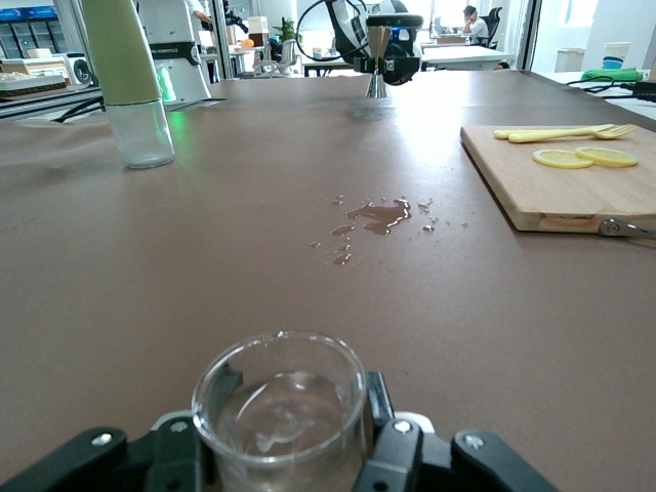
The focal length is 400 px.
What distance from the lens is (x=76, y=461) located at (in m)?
0.098

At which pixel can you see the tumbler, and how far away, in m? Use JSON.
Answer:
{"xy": [282, 411], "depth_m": 0.154}

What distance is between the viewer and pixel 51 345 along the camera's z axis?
0.224m

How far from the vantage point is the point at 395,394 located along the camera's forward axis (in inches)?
7.21

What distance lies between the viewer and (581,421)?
165 mm

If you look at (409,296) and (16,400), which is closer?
(16,400)

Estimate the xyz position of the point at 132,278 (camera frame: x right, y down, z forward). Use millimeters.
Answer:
(-143, 22, 285)

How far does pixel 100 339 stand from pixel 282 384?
0.131 metres

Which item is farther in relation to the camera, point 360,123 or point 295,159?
point 360,123

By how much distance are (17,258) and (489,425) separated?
362 mm

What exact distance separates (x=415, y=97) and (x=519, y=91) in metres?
0.272

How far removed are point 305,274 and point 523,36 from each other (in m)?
1.575

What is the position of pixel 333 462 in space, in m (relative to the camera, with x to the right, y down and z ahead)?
(0.001, 0.071, 0.129)

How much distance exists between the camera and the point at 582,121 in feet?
2.200

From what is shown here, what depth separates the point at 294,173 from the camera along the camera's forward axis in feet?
1.589

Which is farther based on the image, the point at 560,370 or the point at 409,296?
the point at 409,296

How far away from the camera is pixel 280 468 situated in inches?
4.69

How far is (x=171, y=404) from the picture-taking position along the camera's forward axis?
0.183 meters
